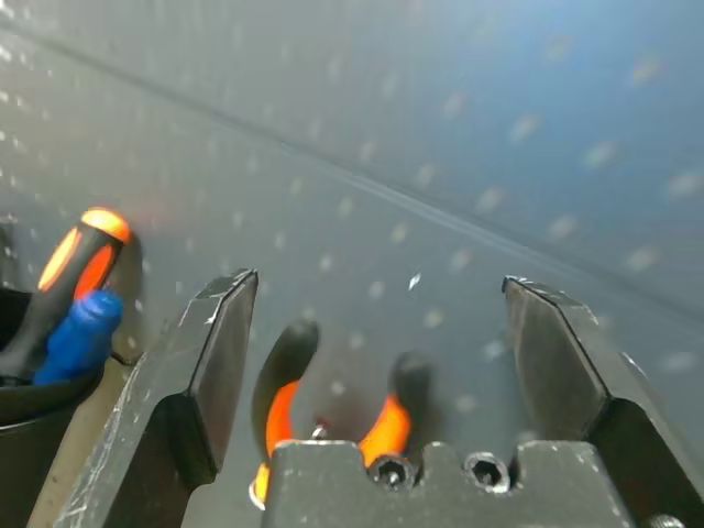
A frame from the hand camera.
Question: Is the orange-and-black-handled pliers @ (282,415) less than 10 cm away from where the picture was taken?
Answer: no

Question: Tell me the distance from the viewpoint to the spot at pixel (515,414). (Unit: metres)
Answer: The depth is 0.161 m.

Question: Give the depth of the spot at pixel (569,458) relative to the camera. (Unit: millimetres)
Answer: Depth: 61 mm.

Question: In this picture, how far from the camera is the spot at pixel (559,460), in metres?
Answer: It's about 0.061 m away.

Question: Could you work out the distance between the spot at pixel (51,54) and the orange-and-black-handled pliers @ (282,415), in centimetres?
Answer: Roughly 24.8 cm.

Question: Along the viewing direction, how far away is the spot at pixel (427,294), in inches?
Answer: The depth is 6.7 in.

